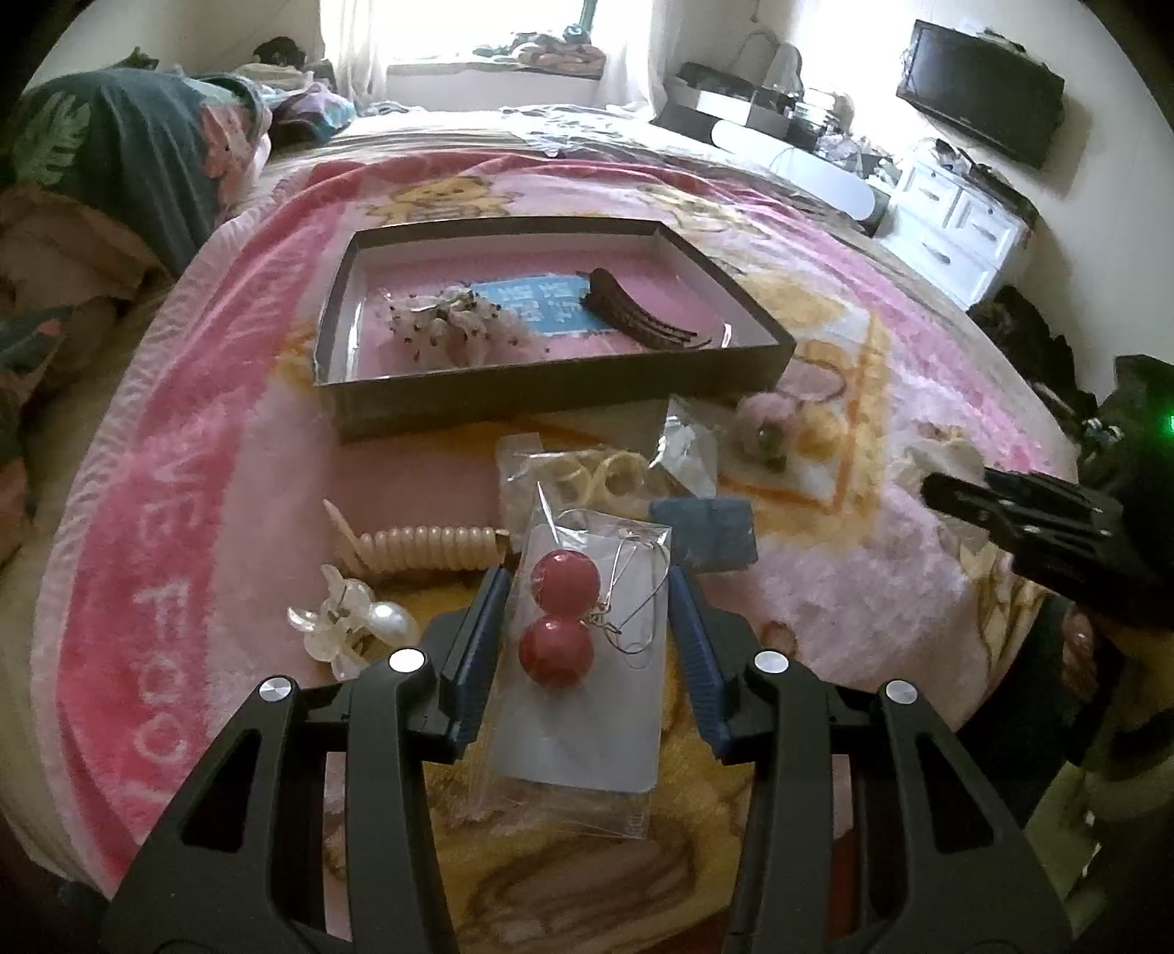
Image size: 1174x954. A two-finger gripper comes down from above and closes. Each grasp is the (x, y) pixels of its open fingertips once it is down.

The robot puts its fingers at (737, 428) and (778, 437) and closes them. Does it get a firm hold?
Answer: No

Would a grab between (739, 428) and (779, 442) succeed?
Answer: No

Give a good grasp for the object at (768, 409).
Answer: [[712, 434], [803, 448]]

